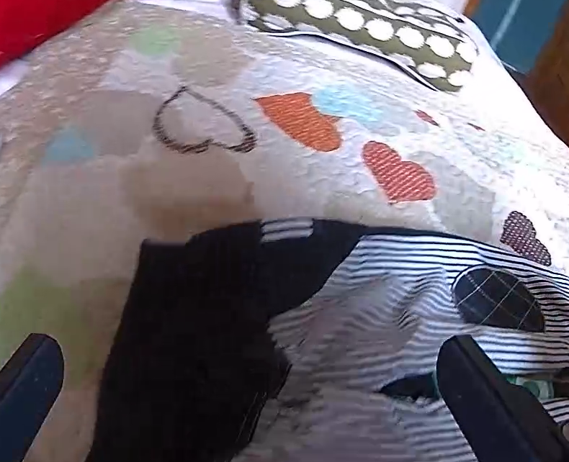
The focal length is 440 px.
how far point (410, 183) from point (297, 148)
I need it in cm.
12.3 centimeters.
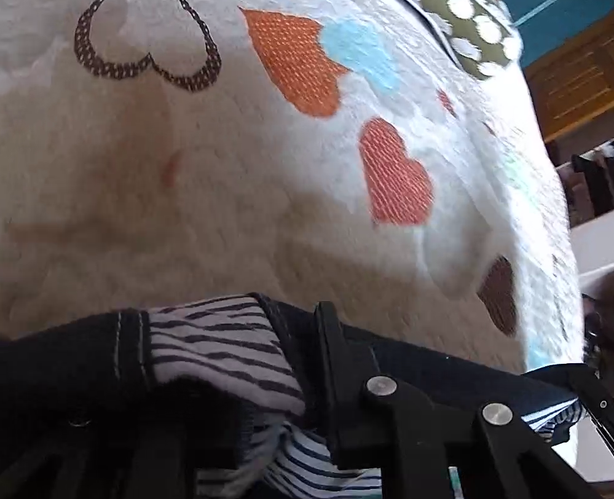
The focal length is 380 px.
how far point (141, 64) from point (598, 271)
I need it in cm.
175.8 centimeters.
